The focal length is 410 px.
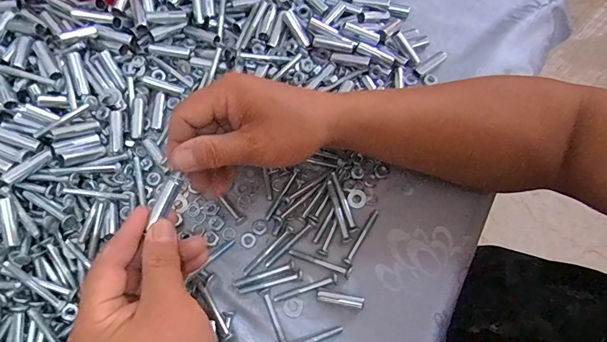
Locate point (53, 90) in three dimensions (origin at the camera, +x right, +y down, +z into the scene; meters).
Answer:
(-0.225, -0.072, 0.365)

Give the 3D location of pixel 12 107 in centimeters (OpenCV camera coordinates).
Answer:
(-25.1, -5.4, 35.0)

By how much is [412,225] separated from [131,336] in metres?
0.24

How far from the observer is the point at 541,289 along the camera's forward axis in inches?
19.70

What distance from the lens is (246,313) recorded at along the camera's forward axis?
0.34 metres

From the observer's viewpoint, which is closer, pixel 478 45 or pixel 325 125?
pixel 325 125

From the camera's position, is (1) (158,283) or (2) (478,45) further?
(2) (478,45)

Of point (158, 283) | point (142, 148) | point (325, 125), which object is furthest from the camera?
point (142, 148)

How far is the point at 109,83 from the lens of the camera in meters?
0.39

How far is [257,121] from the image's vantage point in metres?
0.29

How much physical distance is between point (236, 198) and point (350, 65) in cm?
17.2

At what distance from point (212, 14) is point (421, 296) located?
33.6 centimetres

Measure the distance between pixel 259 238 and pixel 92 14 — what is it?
266 millimetres

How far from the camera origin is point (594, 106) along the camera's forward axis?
1.042ft

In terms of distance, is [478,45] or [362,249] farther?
[478,45]

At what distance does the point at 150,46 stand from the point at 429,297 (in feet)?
1.15

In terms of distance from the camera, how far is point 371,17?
430 millimetres

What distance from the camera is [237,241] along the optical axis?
0.36m

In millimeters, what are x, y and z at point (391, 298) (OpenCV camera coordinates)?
(75, 108, 345)

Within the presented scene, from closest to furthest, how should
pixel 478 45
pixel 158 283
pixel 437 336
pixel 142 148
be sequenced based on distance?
pixel 158 283
pixel 437 336
pixel 142 148
pixel 478 45

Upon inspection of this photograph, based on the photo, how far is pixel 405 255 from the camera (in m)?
0.36

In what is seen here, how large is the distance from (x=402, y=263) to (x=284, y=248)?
105 millimetres

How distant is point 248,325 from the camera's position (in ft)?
1.10
